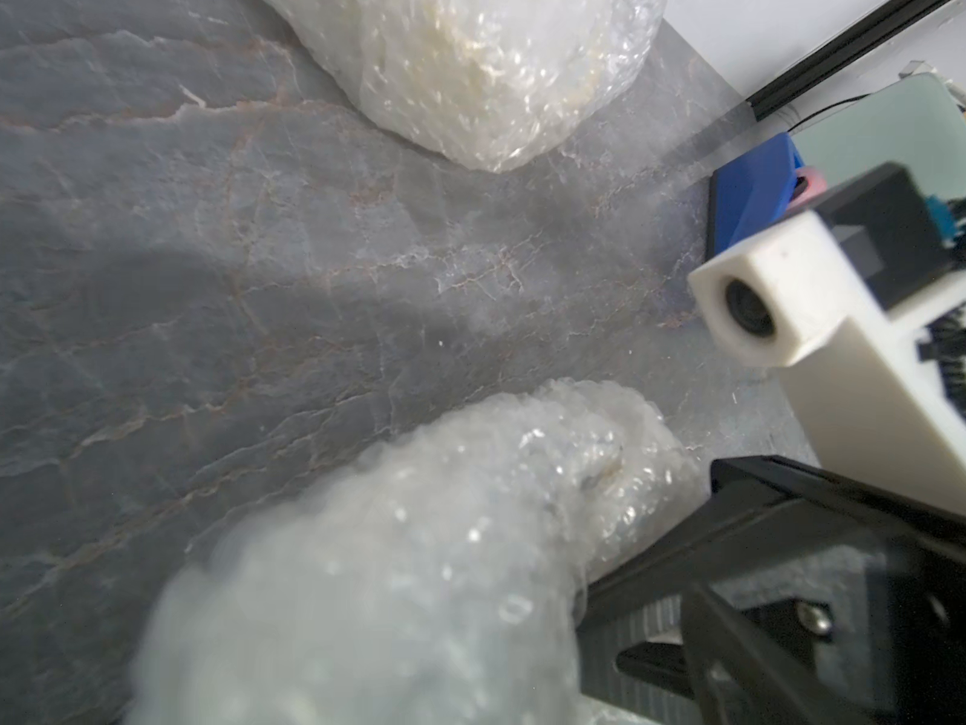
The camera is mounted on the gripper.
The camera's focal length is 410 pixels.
> gripper cam: up or down to line up with the bubble wrap @ (483, 79)? Reply in plain English.
Move up in the image.
> Work out how far the bubble wrap @ (483, 79) is from the camera's viewpoint. No need to be exact. Reply in plain English.
Close to 0.11 m.
